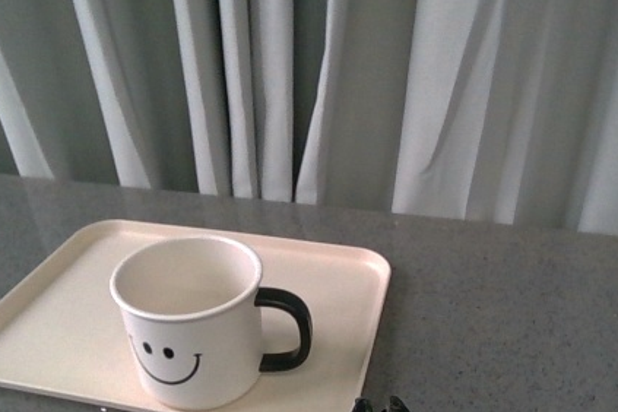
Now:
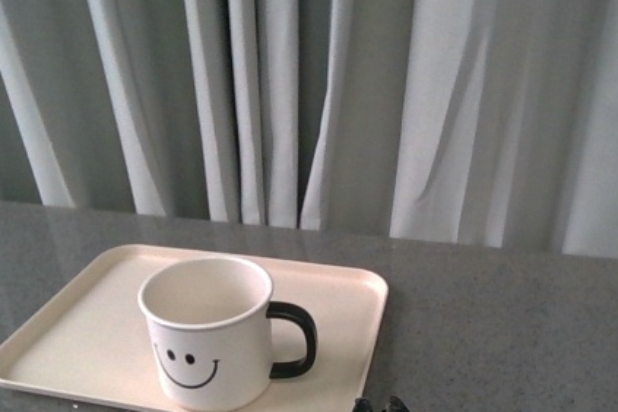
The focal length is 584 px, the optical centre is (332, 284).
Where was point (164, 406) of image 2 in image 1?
[142, 403]
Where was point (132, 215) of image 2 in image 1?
[114, 187]
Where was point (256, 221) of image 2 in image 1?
[248, 194]
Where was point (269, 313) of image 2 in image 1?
[258, 301]
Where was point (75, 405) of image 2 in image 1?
[44, 400]
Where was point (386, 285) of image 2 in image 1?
[388, 266]
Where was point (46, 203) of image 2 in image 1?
[23, 174]
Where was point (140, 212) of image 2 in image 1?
[124, 184]
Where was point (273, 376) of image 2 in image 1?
[264, 369]
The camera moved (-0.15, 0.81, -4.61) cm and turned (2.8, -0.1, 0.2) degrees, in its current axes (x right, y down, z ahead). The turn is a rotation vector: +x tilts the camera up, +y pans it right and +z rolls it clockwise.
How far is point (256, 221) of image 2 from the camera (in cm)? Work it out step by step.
Same point in image 1: (248, 194)
Lens distortion: small
Corrected for the turn = (248, 194) rotated by (-2.8, 0.1, -0.2) degrees = (249, 223)
Disparity in x = 249 - 256 = -7 px, too small to triangulate
Depth ≈ 69.6 cm
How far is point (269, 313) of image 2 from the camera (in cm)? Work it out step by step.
Same point in image 1: (258, 301)
Lens distortion: small
Corrected for the turn = (258, 301) rotated by (-2.8, 0.1, -0.2) degrees = (259, 330)
Disparity in y = 330 - 313 = 17 px
Pixels from centre = 330 - 284 = 46 px
Depth = (focal length · move down - pixels from centre · move ahead) / disparity = (584 · 0.81 - 46 · (-4.61)) / 17 = (473.04 - (-212.06)) / 17 = 685.1 / 17 = 40.3 cm
